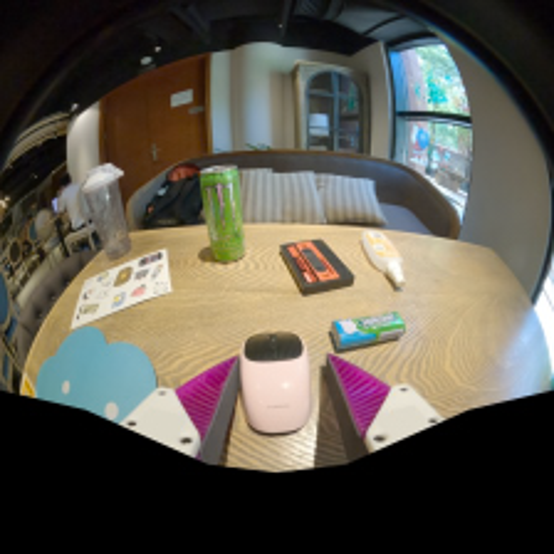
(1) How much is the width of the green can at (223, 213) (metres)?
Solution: about 0.053 metres
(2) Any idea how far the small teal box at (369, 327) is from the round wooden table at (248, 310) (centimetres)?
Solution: about 14.4 centimetres
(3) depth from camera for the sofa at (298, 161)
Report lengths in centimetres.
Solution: about 120.2 centimetres
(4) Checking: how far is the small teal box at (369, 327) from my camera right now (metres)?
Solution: about 0.208 metres
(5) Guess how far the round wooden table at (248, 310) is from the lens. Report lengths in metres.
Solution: about 0.265 metres
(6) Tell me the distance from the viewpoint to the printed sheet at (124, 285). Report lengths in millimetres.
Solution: about 307 millimetres
